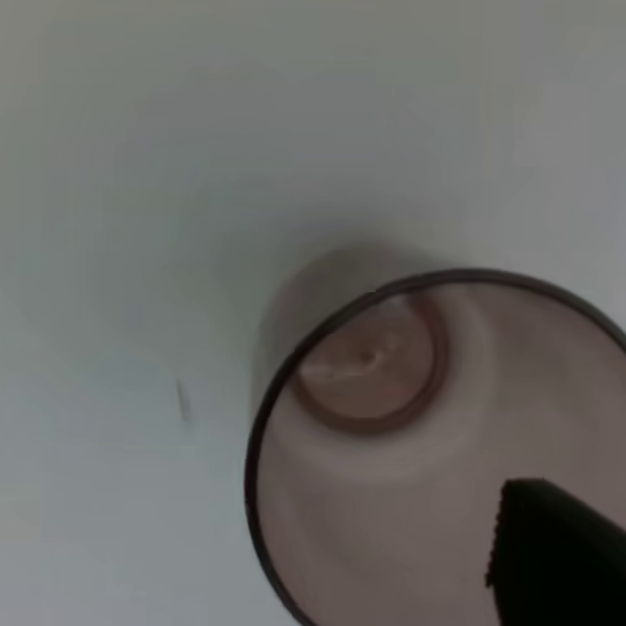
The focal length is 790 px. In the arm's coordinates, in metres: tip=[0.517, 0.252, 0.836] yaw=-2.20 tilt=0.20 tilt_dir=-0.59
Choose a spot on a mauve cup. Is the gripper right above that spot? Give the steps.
Mauve cup: at (453, 384)
Going straight down, the gripper lands at: (228, 346)
Error right in the picture ≈ 0.065 m
Error up in the picture ≈ -0.011 m
Picture right, in the arm's axes = (cos(yaw), sin(yaw)) = (cos(-2.20), sin(-2.20)) = (-0.589, -0.808)
Picture up, in the arm's axes = (-sin(yaw), cos(yaw)) = (0.808, -0.589)
Move = error right · picture right + error up · picture up = 0.065 · (-0.589, -0.808) + (-0.011) · (0.808, -0.589) = (-0.047, -0.046) m
Target = tip + move = (0.517, 0.252) + (-0.047, -0.046) = (0.470, 0.206) m
Distance to move = √((-0.047)² + (-0.046)²) = 0.066 m
Lined up (within 0.02 m)? 0.066 ≥ 0.02, so no
